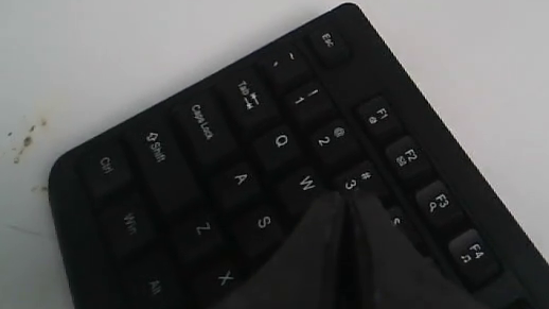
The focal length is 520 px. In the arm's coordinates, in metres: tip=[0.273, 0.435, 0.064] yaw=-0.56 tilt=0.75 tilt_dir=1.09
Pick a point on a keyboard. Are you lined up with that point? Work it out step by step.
Keyboard: pixel (173, 205)
Where the gripper would land if it went straight down: (353, 282)
Gap right in the picture ≈ -0.064 m
Gap up in the picture ≈ 0.025 m
Picture right, in the arm's axes = (cos(yaw), sin(yaw)) = (cos(-0.56), sin(-0.56)) = (0.847, -0.531)
Picture up, in the arm's axes = (-sin(yaw), cos(yaw)) = (0.531, 0.847)
Move = gap right × picture right + gap up × picture up = -0.064 × (0.847, -0.531) + 0.025 × (0.531, 0.847) = (-0.041, 0.055) m
Target = tip + move = (0.273, 0.435) + (-0.041, 0.055) = (0.232, 0.490) m
Length of the move = √((-0.041)² + 0.055²) = 0.069 m
Lined up (within 0.02 m)? 0.069 ≥ 0.02, so no
